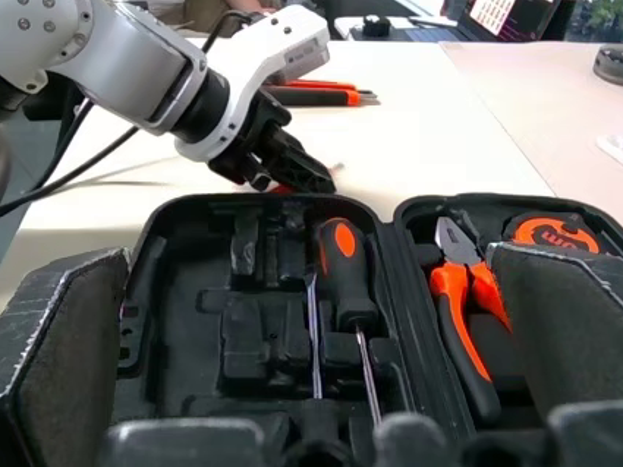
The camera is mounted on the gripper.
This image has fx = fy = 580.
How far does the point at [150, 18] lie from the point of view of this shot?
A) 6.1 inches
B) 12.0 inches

B

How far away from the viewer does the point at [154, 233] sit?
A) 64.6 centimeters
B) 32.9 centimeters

B

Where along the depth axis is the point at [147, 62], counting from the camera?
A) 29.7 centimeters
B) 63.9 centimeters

A

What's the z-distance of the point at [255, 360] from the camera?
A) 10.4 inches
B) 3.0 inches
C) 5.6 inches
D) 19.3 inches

A

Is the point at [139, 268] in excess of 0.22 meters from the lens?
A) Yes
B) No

A

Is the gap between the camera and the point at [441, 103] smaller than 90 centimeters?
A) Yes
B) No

A

